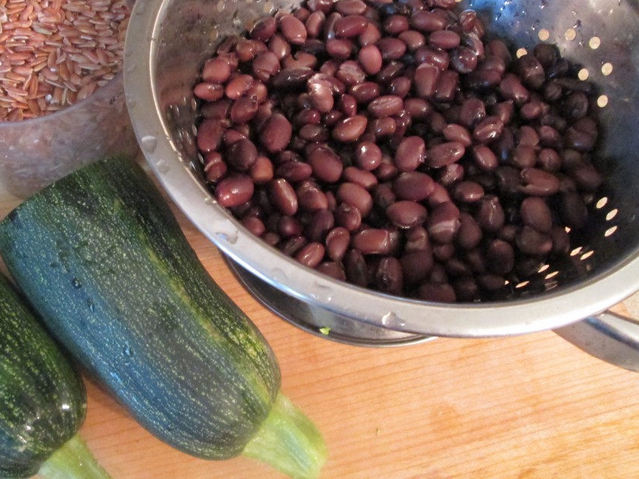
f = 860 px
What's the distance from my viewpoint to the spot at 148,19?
Seen from the camera, the spot at 148,19 lies at a depth of 312 millimetres.
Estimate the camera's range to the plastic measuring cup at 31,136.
The estimated depth of the plastic measuring cup at 31,136 from the camera is 356 millimetres.
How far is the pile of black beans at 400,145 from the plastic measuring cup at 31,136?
The vector from the pile of black beans at 400,145 to the plastic measuring cup at 31,136 has a length of 150 millimetres.
